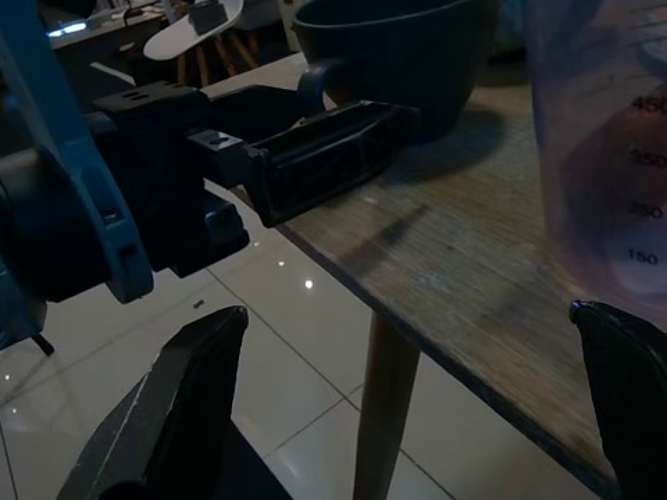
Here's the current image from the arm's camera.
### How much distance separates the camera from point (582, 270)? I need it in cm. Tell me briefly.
Depth: 15.3 centimeters.

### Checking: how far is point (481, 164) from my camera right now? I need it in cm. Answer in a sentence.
Point (481, 164) sits about 22.3 centimeters away.

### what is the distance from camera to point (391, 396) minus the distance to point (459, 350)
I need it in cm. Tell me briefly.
Around 31.0 centimeters deeper.

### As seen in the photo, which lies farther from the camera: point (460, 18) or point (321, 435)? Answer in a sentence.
My answer is point (321, 435).

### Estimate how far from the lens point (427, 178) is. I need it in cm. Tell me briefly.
About 22.3 centimeters from the camera.

